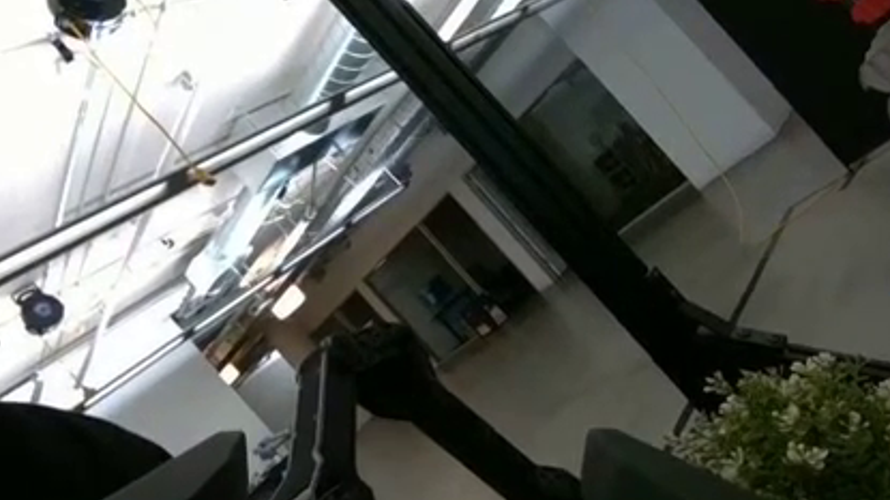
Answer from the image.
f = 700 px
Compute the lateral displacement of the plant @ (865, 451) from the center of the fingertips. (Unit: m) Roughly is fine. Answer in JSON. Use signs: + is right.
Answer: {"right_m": 0.27}
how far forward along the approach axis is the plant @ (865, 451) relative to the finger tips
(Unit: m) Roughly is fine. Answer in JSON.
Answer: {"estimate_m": 0.23}
